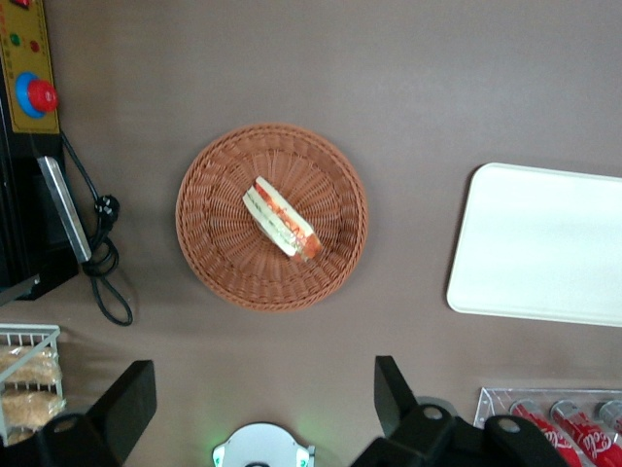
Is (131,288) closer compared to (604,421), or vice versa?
(131,288)

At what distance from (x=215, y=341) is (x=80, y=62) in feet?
1.64

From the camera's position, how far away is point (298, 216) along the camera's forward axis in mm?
522

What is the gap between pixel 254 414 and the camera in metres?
0.73

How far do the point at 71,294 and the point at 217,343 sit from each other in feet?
0.88

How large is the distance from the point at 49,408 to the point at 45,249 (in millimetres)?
323

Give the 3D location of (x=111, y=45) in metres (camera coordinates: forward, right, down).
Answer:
(0.558, -0.302, -0.288)

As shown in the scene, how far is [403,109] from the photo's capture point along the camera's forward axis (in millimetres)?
594

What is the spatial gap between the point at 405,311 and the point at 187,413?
1.513ft

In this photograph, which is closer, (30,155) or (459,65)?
(30,155)

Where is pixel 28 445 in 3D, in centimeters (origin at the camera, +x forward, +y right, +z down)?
(9.7, -7.3, 5.3)

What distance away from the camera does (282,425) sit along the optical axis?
0.74 metres

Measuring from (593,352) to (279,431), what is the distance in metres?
0.62

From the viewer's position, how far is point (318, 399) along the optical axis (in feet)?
2.37

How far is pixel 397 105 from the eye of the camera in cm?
59.2

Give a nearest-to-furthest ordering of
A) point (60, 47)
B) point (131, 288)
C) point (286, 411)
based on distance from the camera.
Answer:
point (60, 47), point (131, 288), point (286, 411)

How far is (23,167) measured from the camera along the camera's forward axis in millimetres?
494

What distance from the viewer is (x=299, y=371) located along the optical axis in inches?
27.84

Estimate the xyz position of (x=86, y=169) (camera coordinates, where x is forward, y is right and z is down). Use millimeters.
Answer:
(602, -366, -110)

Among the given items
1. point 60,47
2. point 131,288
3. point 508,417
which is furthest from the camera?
point 131,288

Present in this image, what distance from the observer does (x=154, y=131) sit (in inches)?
23.26

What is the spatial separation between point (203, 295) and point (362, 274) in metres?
0.28

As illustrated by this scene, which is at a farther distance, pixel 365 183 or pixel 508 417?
pixel 365 183
